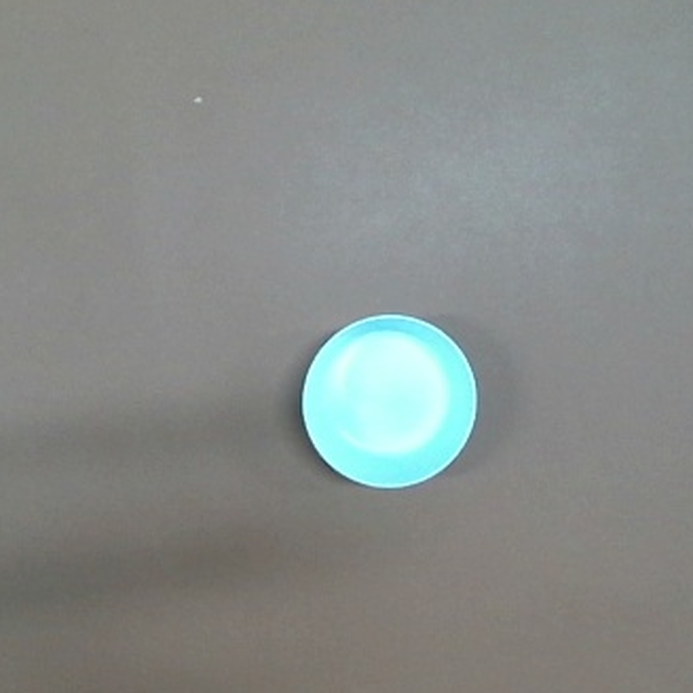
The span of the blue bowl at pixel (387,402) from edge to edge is 12.6 cm.
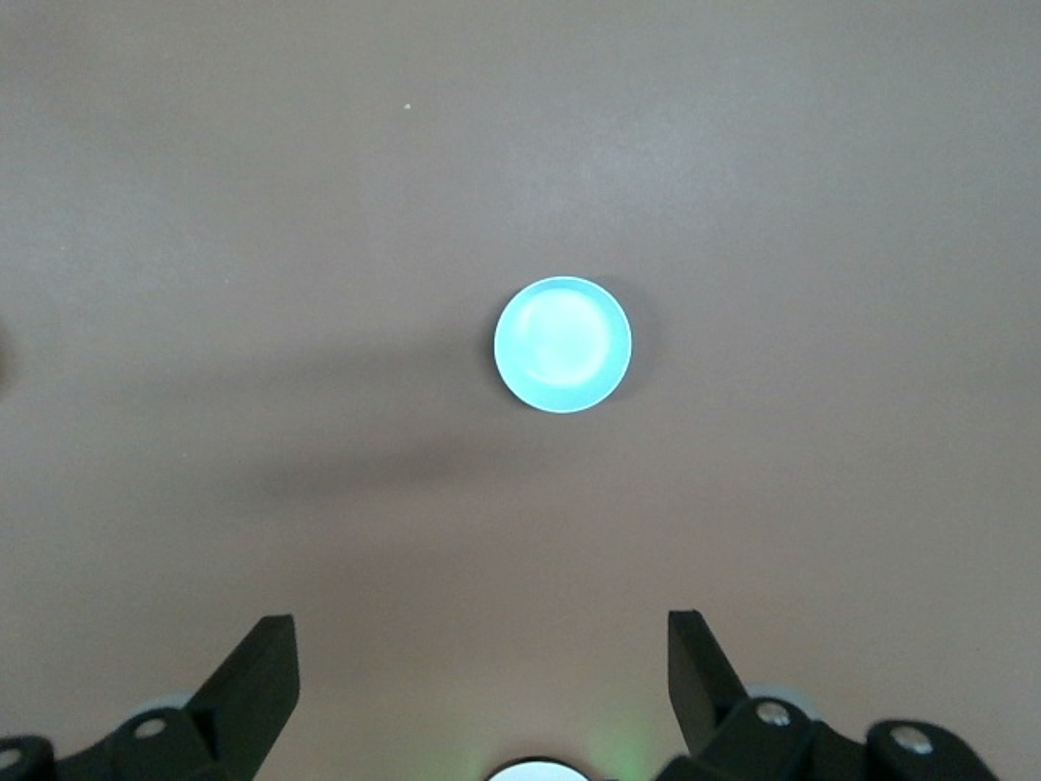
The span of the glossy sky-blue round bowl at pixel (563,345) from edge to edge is 12.5 cm.
